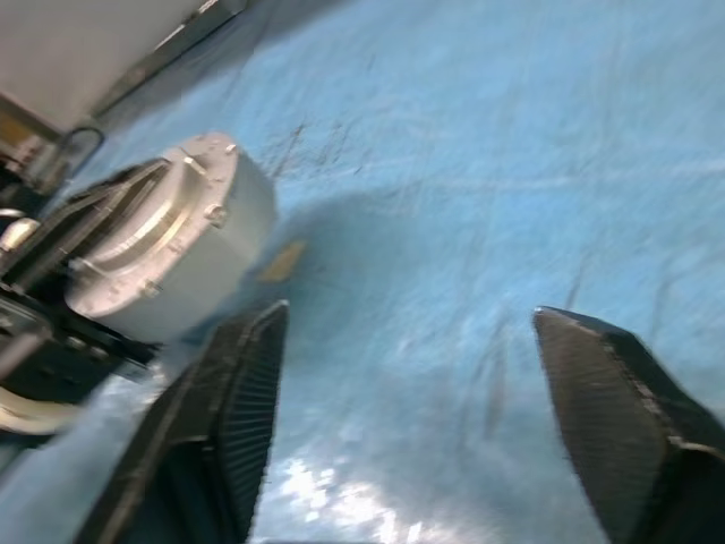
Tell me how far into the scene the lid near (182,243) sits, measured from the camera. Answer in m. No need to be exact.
About 0.14m.

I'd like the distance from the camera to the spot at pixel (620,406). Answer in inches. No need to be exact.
About 3in from the camera.

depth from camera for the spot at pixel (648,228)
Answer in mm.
Its depth is about 129mm.

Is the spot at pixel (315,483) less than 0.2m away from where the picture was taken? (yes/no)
yes

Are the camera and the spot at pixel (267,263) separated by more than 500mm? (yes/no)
no

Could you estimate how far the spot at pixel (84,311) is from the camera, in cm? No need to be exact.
The camera is 15cm from the spot at pixel (84,311).

